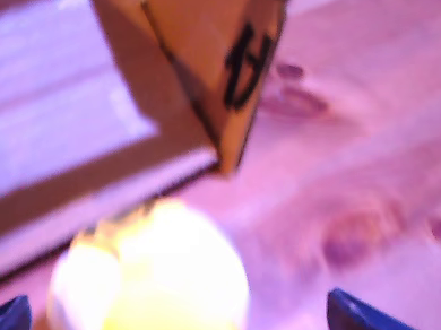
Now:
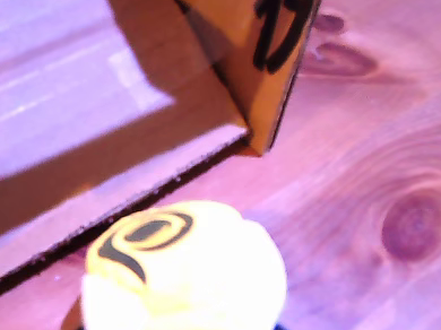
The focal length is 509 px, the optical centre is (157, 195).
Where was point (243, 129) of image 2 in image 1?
[215, 156]
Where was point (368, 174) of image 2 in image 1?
[314, 197]
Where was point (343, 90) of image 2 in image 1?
[299, 128]
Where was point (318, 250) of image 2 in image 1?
[271, 256]
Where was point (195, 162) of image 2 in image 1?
[174, 180]
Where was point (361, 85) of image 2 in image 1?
[314, 124]
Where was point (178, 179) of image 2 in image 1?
[160, 195]
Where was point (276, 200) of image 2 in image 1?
[239, 215]
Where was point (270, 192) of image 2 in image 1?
[235, 208]
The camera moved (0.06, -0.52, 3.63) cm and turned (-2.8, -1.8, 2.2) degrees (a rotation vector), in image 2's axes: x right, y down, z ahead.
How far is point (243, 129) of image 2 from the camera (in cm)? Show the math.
Match in image 1: (215, 156)
Lens distortion: small
Without the rotation = (215, 156) rotated by (2.8, 1.8, -2.2) degrees = (230, 128)
Disparity in x = 230 - 243 = -13 px
Pixels from centre = 230 - 157 = 73 px
Depth = (focal length * move right - pixels from centre * move ahead) / disparity = (509 * 0.06 - 73 * 3.63) / (-13) = (30.54 - 264.99) / (-13) = -234.45 / (-13) = 18.0 cm
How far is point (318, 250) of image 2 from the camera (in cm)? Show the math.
Match in image 1: (271, 256)
Lens distortion: small
Without the rotation = (271, 256) rotated by (2.8, 1.8, -2.2) degrees = (289, 227)
Disparity in x = 289 - 318 = -29 px
Pixels from centre = 289 - 157 = 132 px
Depth = (focal length * move right - pixels from centre * move ahead) / disparity = (509 * 0.06 - 132 * 3.63) / (-29) = (30.54 - 479.16) / (-29) = -448.62 / (-29) = 15.5 cm
